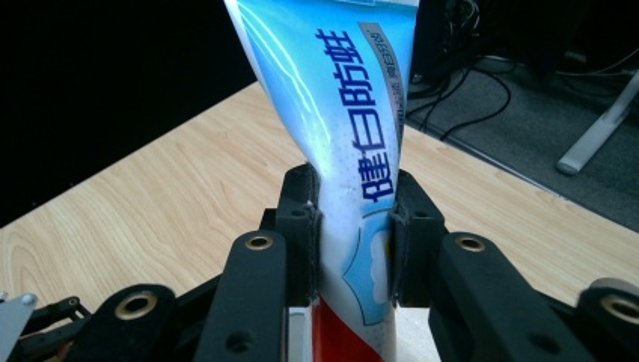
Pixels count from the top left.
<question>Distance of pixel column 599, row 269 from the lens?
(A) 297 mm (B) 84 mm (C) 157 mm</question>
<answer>A</answer>
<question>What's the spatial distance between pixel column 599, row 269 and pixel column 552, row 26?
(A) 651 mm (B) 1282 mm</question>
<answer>B</answer>
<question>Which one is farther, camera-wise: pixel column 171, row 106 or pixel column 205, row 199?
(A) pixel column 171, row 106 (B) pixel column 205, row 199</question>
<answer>A</answer>
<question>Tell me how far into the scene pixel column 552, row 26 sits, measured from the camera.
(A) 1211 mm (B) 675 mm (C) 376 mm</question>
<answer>A</answer>
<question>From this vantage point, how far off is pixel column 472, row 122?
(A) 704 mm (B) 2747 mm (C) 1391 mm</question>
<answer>C</answer>
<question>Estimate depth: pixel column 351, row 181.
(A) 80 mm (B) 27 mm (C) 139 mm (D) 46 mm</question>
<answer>A</answer>
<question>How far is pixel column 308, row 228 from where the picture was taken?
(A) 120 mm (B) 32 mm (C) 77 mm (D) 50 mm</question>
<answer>C</answer>
